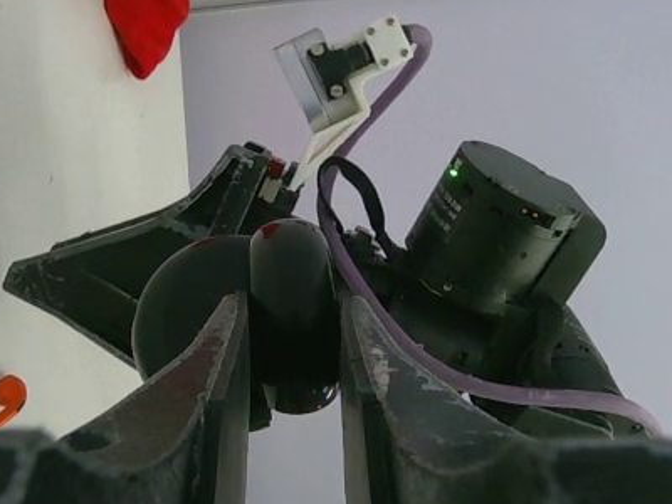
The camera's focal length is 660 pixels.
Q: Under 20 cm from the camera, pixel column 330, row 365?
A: Yes
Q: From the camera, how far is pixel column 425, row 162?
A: Roughly 85.6 cm
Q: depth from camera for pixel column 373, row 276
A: Roughly 29.4 cm
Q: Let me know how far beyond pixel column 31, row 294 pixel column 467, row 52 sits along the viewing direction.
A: Roughly 58.4 cm
